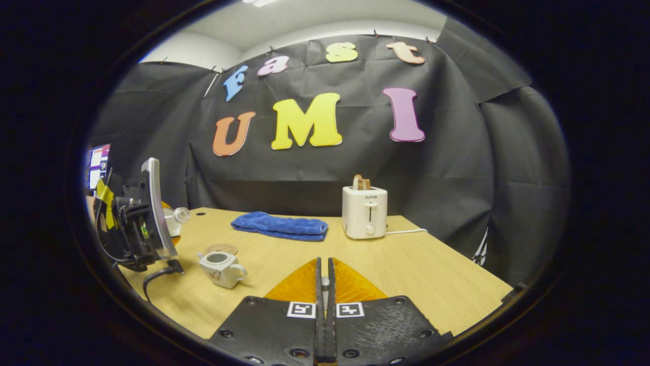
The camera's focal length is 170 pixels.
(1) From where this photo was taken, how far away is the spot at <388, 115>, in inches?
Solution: It's 23.7 inches away.
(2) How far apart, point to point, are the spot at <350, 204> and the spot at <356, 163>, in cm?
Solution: Roughly 26.6 centimetres in a straight line.
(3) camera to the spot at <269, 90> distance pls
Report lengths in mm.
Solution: Roughly 770 millimetres from the viewpoint.
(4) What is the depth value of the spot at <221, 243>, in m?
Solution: I'd estimate 0.377 metres.
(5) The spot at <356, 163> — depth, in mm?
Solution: Its depth is about 675 millimetres.
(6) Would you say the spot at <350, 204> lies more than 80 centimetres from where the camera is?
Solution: nope
